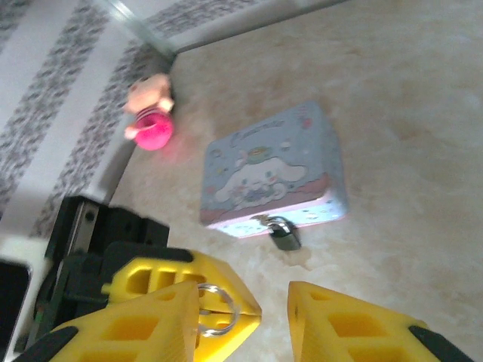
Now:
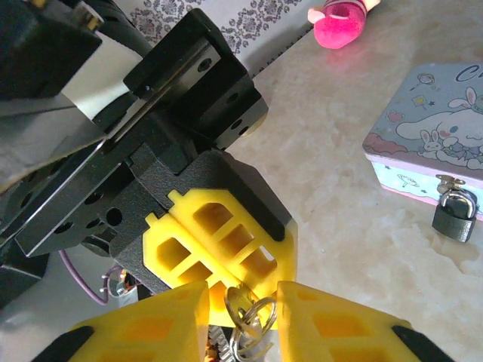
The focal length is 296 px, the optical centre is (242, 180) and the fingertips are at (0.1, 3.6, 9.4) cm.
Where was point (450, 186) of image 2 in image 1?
[265, 219]
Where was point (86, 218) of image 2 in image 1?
out of view
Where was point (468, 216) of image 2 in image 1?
[287, 232]
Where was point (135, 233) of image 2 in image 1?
out of view
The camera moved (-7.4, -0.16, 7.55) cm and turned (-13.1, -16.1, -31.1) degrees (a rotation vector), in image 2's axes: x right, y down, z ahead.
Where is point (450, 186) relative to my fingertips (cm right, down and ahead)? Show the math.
In image 1: (265, 219)
Lens distortion: small
Corrected for the turn = (265, 219) rotated by (13.1, 16.1, 31.1) degrees = (342, 184)
Disparity in x = 342 - 450 = -108 px
Pixels from centre = 342 - 242 = 100 px
Depth = (focal length * move right - pixels from centre * move ahead) / disparity = (296 * (-7.4) - 100 * 7.55) / (-108) = (-2190.4 - 755) / (-108) = -2945.4 / (-108) = 27.3 cm
Right of the camera ≈ 19.4 cm
Down from the camera ≈ 0.5 cm
From the fingertips = (right, down, depth) - fingertips = (19.4, 0.5, 27.3) - (0.1, 3.6, 9.4) = (19.3, -3.1, 17.9) cm
Is that point where the fingertips would close? no
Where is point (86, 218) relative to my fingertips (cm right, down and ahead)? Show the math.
In image 1: out of view, so can't triangulate
Depth ≈ 10.9 cm
Right of the camera = (x - centre x) * depth / focal length = (86 - 242) * 10.9 / 296 = -5.7 cm
Down from the camera = (y - centre y) * depth / focal length = (218 - 180) * 10.9 / 296 = 1.4 cm
From the fingertips = (right, down, depth) - fingertips = (-5.7, 1.4, 10.9) - (0.1, 3.6, 9.4) = (-5.8, -2.2, 1.5) cm
Is that point where the fingertips would close? no
